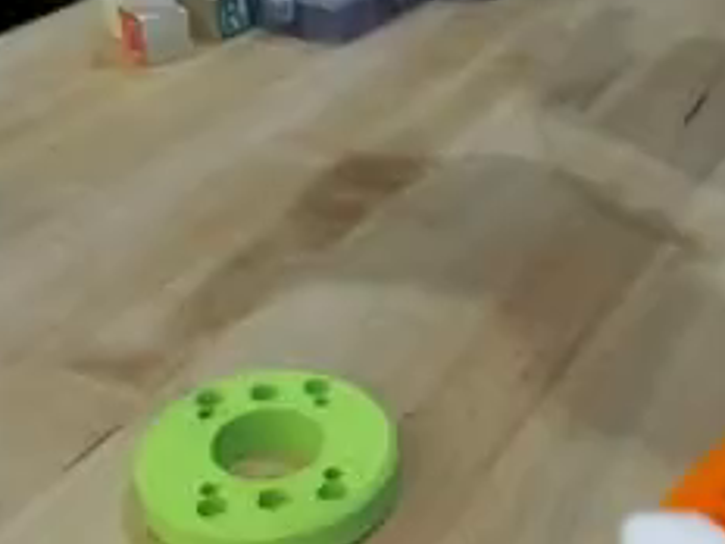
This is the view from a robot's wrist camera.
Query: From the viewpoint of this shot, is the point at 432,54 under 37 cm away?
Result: no
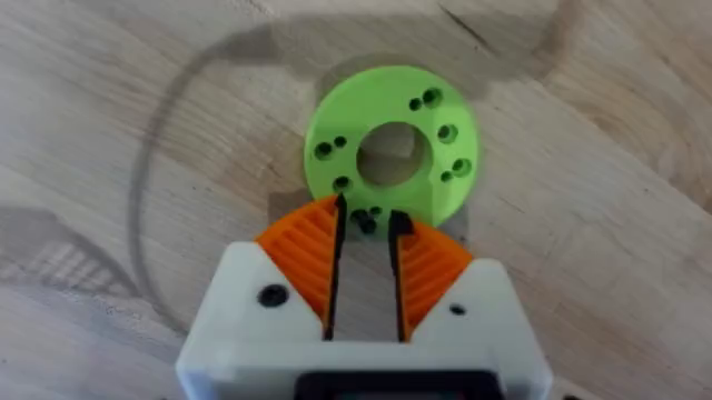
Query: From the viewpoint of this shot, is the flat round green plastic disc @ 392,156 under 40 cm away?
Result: yes
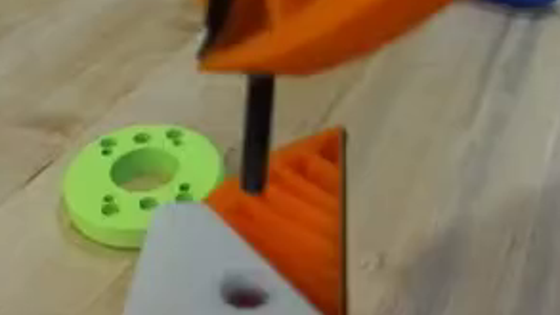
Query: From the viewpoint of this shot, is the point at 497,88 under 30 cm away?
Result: no
